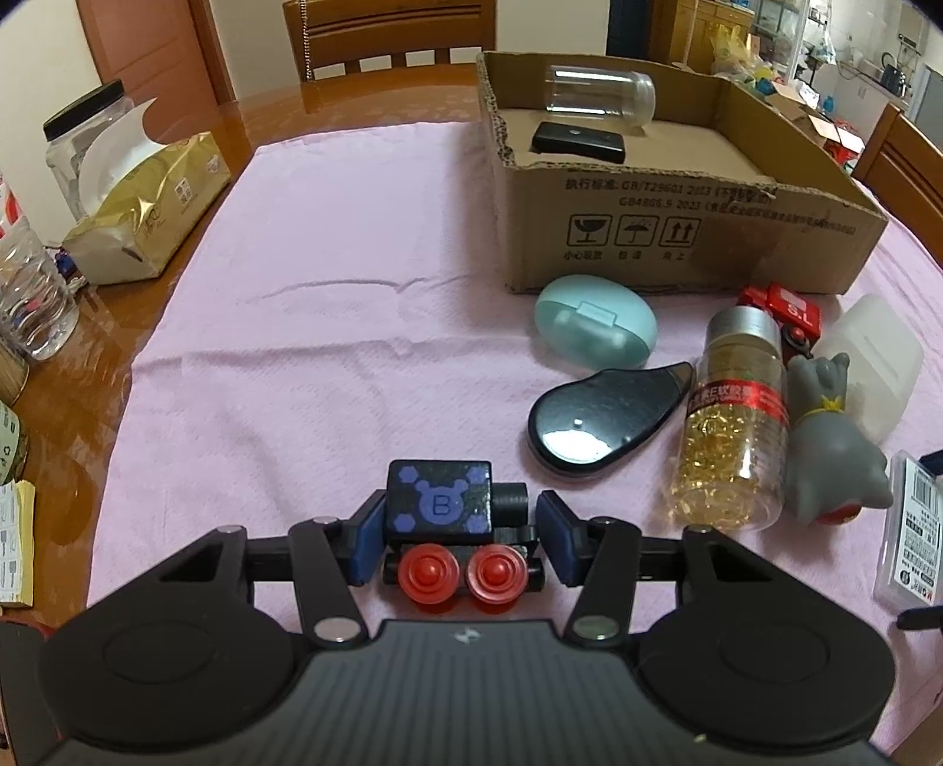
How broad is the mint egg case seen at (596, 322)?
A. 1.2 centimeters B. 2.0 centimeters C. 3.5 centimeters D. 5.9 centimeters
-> D
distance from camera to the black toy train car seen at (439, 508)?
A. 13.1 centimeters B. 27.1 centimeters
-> A
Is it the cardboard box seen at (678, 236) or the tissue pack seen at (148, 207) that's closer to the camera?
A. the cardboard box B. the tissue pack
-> A
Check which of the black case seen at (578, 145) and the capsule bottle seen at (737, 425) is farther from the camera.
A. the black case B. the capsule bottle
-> A
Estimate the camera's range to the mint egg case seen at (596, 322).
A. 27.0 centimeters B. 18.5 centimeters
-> B
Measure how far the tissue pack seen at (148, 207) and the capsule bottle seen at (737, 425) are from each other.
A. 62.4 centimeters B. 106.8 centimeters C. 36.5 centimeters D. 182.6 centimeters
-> C
